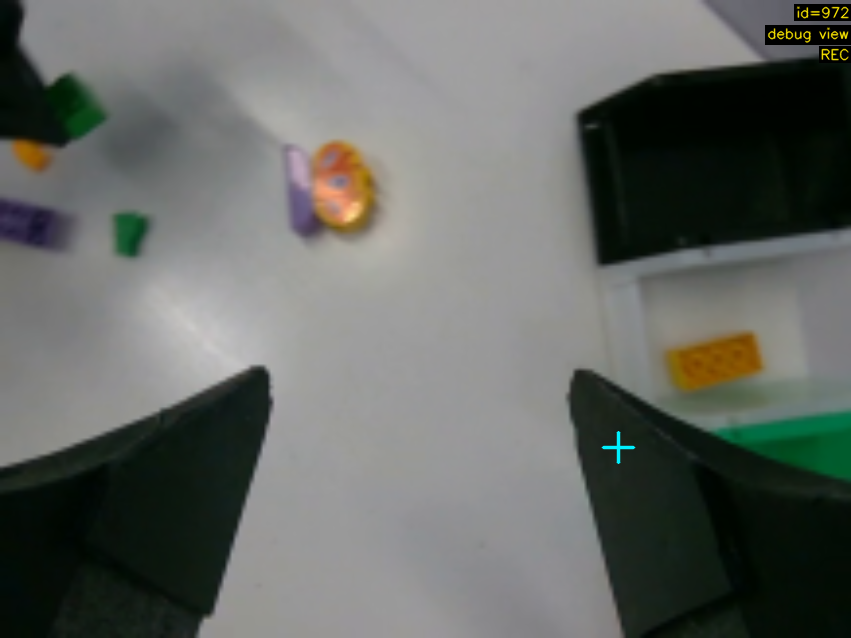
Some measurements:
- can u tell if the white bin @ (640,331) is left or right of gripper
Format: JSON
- {"value": "right"}
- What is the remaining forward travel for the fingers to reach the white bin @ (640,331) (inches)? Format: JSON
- {"value_in": 6.0}
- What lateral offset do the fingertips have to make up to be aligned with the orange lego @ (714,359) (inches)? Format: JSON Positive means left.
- {"left_in": -8.6}
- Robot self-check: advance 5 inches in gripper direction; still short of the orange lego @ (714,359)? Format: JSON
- {"value": true}
